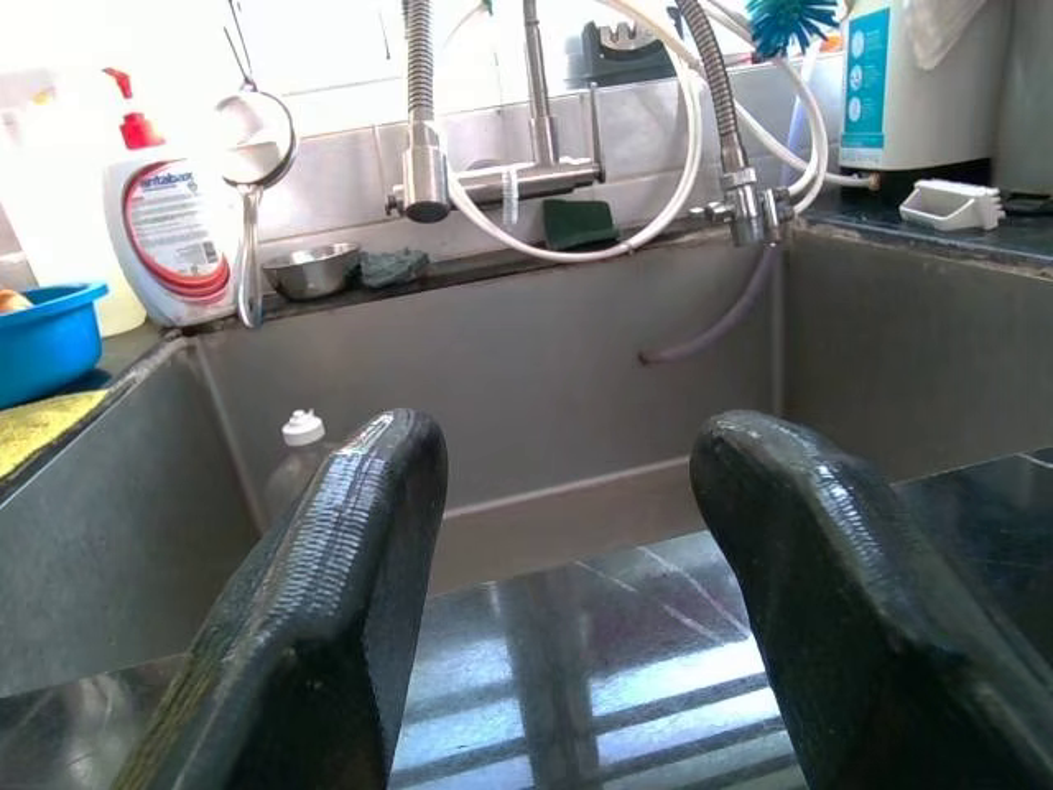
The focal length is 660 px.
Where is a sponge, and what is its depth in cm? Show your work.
Location: (576, 223)
Opposite edges: (543, 224), (614, 224)
Size in pixels = 614 - 543 = 71 px
Physical size: about 6.4 cm
Distance = focal length * physical size / size in pixels = 660 * 6.4 / 71 = 59.5 cm
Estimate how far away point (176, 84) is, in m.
0.52
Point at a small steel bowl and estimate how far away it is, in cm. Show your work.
Location: (301, 275)
Opposite edges: (271, 281), (358, 264)
Size in pixels = sqrt((358 - 271)^2 + (281 - 264)^2) = 89 px
Physical size: about 7.2 cm
Distance = focal length * physical size / size in pixels = 660 * 7.2 / 89 = 53.4 cm
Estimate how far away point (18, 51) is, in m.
0.51
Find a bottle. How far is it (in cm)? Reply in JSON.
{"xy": [170, 206], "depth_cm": 50.1}
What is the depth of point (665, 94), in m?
0.60
